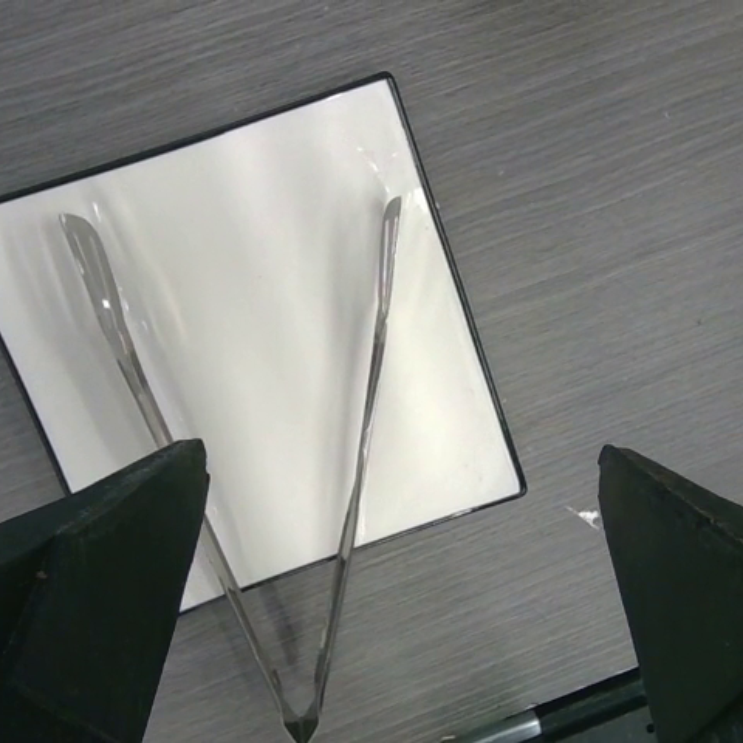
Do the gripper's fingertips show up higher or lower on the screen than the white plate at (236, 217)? lower
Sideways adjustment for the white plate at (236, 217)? left 8.0 centimeters
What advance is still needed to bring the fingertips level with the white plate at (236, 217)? 17.8 centimeters
